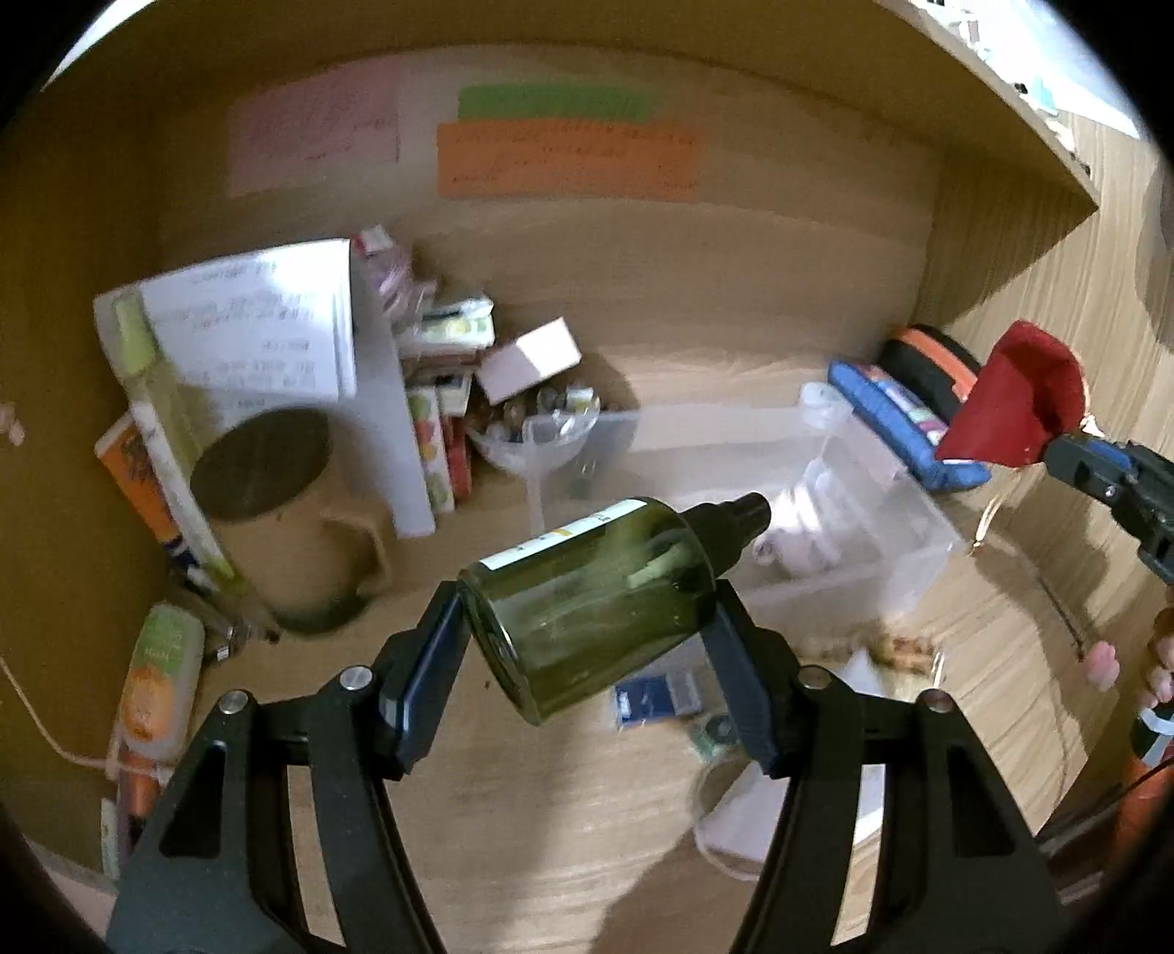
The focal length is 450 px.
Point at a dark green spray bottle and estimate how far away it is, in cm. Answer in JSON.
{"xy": [602, 588], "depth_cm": 9.0}
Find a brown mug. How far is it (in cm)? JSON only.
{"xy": [279, 514], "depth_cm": 17.5}
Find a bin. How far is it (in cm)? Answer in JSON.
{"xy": [866, 580], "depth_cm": 20.7}
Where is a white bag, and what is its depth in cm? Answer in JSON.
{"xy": [757, 817], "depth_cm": 14.1}
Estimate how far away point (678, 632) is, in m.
0.095
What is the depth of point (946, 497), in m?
0.359
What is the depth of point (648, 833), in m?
0.163
